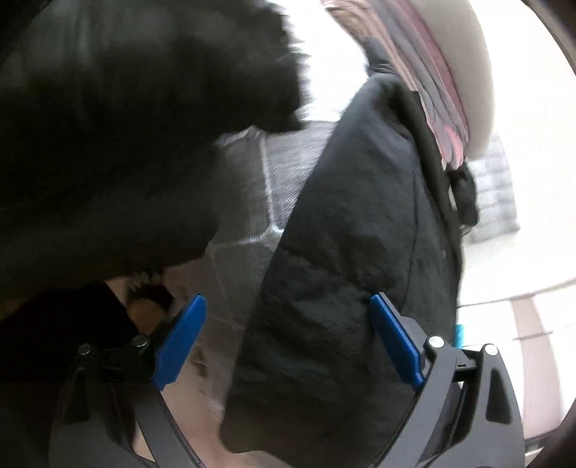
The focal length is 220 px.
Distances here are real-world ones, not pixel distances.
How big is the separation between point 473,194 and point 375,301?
1693mm

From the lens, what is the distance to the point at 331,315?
0.11 meters

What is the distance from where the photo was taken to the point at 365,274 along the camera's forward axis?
118 mm

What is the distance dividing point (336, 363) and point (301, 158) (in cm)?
12.1

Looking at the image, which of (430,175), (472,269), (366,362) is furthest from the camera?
(472,269)

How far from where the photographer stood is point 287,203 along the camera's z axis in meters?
0.12

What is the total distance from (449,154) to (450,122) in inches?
6.34

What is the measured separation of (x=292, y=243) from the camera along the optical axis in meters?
0.12

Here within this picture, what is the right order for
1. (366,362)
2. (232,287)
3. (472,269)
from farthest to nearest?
(472,269) > (232,287) > (366,362)

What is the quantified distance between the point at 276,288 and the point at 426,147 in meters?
0.29

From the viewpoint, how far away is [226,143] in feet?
0.42

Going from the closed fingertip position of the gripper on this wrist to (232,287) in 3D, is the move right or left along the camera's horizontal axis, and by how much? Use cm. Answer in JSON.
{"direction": "left", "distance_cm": 3.8}

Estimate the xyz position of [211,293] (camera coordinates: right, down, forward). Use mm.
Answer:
(-61, 49, 171)

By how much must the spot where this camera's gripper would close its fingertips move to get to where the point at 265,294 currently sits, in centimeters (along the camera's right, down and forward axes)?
(-1.1, 0.0, -0.7)

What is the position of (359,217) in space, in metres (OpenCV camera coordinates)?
(0.043, -0.010, 0.122)

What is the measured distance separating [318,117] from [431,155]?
0.839ft

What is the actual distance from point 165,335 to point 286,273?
7.2 centimetres

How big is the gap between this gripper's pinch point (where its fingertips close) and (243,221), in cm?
5.0

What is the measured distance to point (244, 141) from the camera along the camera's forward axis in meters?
0.12

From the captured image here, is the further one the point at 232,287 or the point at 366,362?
the point at 232,287

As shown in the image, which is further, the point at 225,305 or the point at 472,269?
the point at 472,269

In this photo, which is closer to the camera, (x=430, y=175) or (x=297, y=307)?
(x=297, y=307)

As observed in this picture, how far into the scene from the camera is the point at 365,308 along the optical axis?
11.4cm

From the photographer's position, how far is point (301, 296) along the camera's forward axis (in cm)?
11.7

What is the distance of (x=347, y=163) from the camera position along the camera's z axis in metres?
0.13

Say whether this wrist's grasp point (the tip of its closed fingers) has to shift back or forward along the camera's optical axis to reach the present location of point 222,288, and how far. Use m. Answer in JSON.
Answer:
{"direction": "forward", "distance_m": 0.030}

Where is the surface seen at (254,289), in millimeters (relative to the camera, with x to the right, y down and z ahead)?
(-20, 36, 141)
